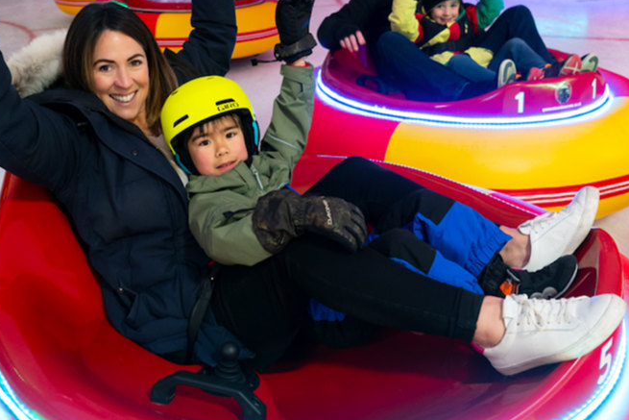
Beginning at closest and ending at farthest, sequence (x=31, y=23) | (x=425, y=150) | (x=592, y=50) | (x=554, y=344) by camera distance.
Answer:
(x=554, y=344) < (x=425, y=150) < (x=592, y=50) < (x=31, y=23)

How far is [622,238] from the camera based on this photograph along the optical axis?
226 centimetres

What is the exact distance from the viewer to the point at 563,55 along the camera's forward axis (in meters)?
2.73

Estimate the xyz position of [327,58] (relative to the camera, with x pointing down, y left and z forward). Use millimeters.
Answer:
(-589, -52, 2796)

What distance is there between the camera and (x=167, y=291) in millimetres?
1266

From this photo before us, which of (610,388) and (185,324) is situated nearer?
(610,388)

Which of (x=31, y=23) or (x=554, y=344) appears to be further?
(x=31, y=23)

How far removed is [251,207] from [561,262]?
55 cm

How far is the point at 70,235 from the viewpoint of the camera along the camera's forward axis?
1.34m

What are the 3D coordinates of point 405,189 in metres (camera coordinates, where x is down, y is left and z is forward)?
(-0.04, -0.18, 1.44)

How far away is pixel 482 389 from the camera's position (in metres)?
1.10

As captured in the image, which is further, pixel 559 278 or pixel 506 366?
pixel 559 278

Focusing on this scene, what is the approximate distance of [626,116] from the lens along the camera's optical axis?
2262mm

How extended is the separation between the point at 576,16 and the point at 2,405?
18.9 feet

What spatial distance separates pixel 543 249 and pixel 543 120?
3.23 feet

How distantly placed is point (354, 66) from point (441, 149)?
0.80 m

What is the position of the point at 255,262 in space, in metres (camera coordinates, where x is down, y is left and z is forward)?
(0.08, 0.09, 1.17)

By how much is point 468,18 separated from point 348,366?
1.88 meters

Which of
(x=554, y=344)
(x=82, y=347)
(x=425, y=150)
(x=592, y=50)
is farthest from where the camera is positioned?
(x=592, y=50)

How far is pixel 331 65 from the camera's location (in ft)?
8.91

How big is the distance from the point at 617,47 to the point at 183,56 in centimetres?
378

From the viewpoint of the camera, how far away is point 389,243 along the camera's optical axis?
1.26 m

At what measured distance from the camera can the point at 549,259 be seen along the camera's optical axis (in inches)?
51.8
